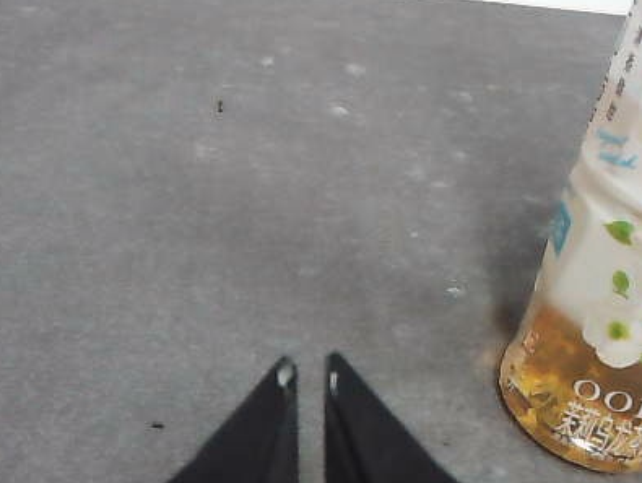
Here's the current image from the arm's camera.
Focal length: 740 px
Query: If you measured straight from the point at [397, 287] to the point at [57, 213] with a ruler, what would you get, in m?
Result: 0.161
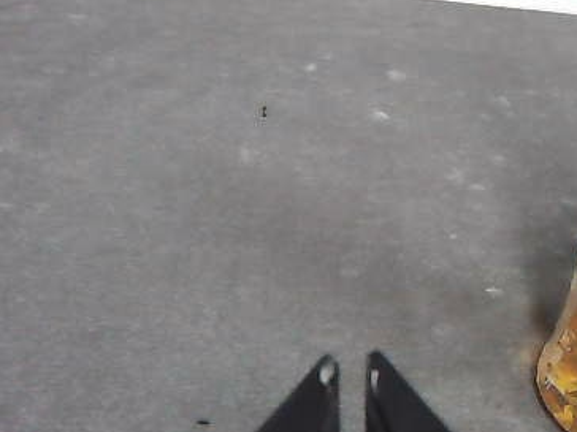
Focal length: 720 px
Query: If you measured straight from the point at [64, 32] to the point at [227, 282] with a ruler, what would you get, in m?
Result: 0.302
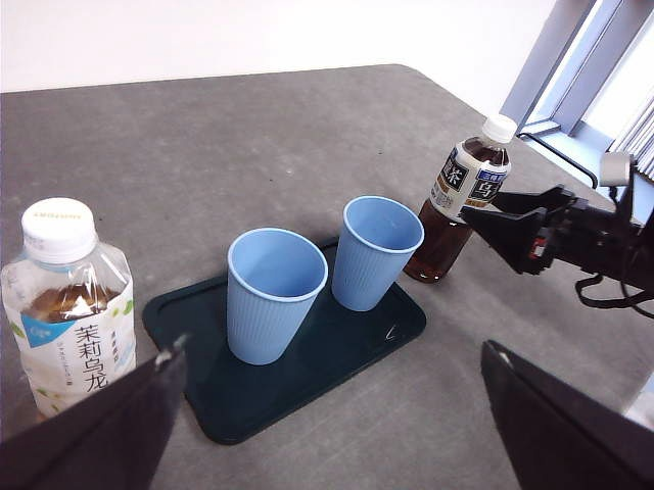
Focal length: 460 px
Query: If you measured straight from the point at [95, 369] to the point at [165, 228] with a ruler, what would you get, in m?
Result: 0.286
